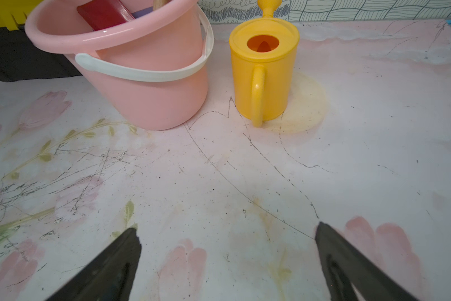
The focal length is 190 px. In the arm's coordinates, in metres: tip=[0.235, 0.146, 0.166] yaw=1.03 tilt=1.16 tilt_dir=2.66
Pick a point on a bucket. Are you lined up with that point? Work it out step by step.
Bucket: at (146, 96)
Spot straight below the gripper: (241, 270)
Gap right in the picture ≈ -0.117 m
Gap up in the picture ≈ 0.173 m
Picture right, in the arm's axes = (cos(yaw), sin(yaw)) = (cos(1.03), sin(1.03)) = (0.515, 0.857)
Picture up, in the arm's axes = (-sin(yaw), cos(yaw)) = (-0.857, 0.515)
Move = gap right * picture right + gap up * picture up = -0.117 * (0.515, 0.857) + 0.173 * (-0.857, 0.515) = (-0.209, -0.011) m
Goal = tip + move = (0.235, 0.146) + (-0.209, -0.011) = (0.026, 0.135) m
Length of the move = sqrt((-0.209)^2 + (-0.011)^2) = 0.209 m
Lined up (within 0.02 m)? 0.209 >= 0.02, so no
